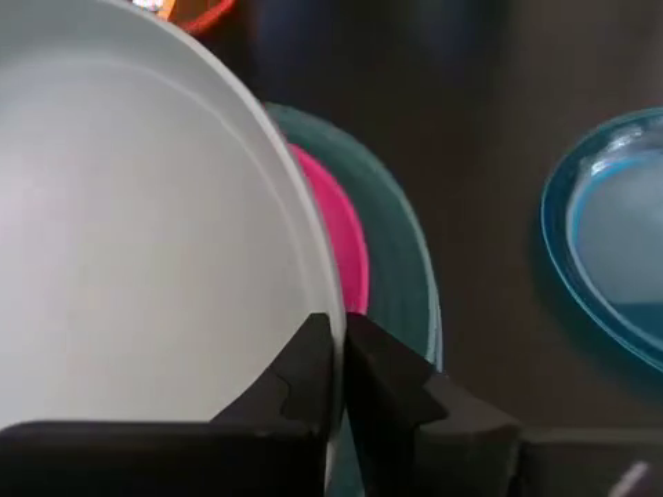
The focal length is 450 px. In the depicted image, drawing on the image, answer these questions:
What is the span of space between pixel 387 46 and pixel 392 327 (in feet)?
0.740

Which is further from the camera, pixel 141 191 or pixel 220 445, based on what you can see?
pixel 141 191

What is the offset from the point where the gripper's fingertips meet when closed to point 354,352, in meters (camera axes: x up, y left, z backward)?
(0.000, -0.004, 0.023)

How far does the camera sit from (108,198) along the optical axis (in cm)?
13.7

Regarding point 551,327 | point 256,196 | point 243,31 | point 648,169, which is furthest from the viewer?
point 243,31

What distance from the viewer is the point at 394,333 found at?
201 millimetres

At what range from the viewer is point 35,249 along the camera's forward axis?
143 millimetres

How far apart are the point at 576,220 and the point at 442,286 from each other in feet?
0.254

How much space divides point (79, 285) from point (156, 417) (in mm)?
50

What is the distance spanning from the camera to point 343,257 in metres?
0.214

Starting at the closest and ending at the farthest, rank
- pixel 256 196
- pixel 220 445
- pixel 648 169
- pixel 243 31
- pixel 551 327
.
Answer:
pixel 220 445 → pixel 256 196 → pixel 551 327 → pixel 648 169 → pixel 243 31

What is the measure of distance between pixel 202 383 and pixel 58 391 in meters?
0.054

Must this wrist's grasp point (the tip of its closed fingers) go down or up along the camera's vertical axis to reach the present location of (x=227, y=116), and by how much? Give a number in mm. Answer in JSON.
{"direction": "up", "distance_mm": 57}

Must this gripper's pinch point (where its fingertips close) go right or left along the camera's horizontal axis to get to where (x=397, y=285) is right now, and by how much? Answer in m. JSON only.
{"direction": "right", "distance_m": 0.029}

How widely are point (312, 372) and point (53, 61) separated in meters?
0.134

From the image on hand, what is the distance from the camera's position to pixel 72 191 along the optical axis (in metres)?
0.140

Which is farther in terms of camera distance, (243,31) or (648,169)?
(243,31)

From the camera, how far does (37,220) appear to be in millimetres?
142

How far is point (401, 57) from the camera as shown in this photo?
0.325m

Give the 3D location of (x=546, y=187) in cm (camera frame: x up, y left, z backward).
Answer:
(3.2, -11.2, -24.6)

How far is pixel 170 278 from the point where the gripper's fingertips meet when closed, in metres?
0.055

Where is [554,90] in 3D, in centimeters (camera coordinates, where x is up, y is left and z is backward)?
(9.9, -13.9, -29.3)

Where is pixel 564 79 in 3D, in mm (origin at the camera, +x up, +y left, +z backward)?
(107, -146, -297)

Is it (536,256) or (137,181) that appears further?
(536,256)

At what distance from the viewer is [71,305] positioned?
0.140 meters

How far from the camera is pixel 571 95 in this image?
289 mm

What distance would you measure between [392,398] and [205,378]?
78 millimetres
